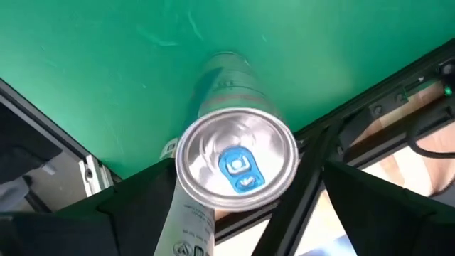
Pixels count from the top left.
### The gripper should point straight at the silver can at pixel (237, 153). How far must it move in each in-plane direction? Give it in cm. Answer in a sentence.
The gripper is lined up with the silver can at pixel (237, 153) once it moves 0.8 centimetres to the left and 1.3 centimetres up.

